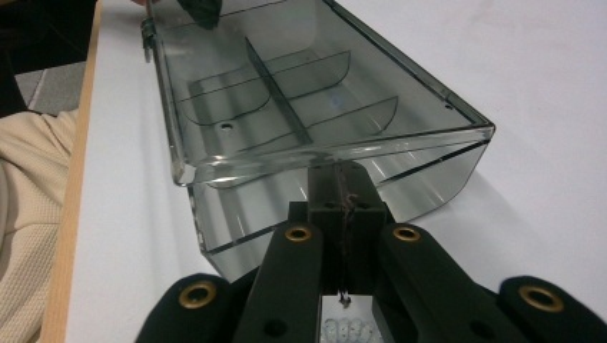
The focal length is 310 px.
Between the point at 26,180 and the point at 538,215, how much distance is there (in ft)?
1.12

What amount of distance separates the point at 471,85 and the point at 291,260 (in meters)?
0.22

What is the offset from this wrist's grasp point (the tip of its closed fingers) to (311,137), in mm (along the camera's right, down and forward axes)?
(-4, -27, 83)

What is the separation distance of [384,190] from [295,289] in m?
0.06

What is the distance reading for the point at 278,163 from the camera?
10.3cm

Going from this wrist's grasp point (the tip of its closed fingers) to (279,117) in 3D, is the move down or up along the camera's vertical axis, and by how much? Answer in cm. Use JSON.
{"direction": "up", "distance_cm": 4.3}

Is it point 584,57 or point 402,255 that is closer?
point 402,255

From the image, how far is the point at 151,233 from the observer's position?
0.16 meters

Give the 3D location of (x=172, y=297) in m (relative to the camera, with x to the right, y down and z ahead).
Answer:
(-0.024, 0.023, 0.056)

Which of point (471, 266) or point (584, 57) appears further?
point (584, 57)

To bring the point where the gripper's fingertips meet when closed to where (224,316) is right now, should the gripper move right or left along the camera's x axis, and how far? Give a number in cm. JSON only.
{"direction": "left", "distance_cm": 2.2}

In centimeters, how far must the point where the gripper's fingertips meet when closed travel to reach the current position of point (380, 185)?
2.0

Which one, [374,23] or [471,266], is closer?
[471,266]

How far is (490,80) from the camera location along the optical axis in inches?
8.86

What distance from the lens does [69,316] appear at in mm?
140

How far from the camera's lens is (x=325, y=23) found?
23.3 cm

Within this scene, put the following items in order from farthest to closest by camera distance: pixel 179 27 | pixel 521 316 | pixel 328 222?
pixel 179 27
pixel 328 222
pixel 521 316

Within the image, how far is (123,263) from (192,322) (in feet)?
0.42

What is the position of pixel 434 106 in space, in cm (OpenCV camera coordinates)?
(6.3, -3.1, 14.8)

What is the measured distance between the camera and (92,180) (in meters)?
0.19

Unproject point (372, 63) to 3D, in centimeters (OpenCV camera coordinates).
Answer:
(4.2, -6.5, 18.8)

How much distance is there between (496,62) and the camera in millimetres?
240

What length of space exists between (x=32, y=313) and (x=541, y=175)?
31.1 cm

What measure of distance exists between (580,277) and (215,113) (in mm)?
216

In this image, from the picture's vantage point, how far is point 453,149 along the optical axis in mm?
123

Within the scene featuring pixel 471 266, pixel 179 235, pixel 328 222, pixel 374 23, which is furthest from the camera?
pixel 374 23

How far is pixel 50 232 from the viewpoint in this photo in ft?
0.70
